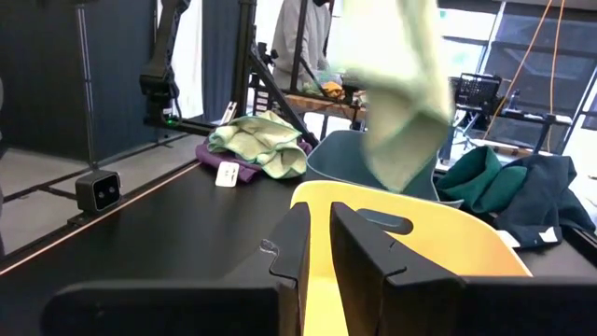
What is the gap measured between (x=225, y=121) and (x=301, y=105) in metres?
0.966

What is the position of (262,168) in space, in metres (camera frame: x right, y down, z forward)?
(-0.070, 0.002, 0.607)

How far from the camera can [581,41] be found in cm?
261.2

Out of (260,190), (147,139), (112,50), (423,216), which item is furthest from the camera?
(147,139)

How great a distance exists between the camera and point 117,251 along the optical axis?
0.346m

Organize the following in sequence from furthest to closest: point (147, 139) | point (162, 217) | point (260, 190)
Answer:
1. point (147, 139)
2. point (260, 190)
3. point (162, 217)

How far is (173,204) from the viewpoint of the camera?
45.8 cm

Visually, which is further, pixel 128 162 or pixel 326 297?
pixel 128 162

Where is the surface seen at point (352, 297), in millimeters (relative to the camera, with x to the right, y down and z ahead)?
(15, 35, 82)

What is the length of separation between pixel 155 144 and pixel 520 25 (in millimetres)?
3380

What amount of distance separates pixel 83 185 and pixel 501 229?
24.17 inches

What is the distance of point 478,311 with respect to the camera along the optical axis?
0.036 meters

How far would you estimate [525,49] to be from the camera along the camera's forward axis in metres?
2.712

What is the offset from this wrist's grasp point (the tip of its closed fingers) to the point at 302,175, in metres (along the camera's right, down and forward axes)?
(-0.001, -0.003, 0.520)

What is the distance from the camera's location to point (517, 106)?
2857 millimetres

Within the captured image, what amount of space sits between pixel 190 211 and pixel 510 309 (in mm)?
453

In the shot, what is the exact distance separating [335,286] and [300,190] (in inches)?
4.52

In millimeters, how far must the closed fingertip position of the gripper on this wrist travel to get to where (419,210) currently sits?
225

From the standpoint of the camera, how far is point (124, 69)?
2135mm

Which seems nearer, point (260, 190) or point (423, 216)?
point (423, 216)

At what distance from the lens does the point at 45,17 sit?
174.6 cm

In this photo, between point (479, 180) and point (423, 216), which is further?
point (479, 180)

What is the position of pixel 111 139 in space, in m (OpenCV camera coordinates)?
(-1.341, -0.202, 2.171)

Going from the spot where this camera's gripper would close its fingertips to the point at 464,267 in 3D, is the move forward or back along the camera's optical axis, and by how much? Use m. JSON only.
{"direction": "forward", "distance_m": 0.167}

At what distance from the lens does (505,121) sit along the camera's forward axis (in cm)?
288.6

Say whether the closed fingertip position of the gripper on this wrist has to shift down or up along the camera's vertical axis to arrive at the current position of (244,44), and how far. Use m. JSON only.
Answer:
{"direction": "up", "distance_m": 0.310}

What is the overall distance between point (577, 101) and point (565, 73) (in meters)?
0.296
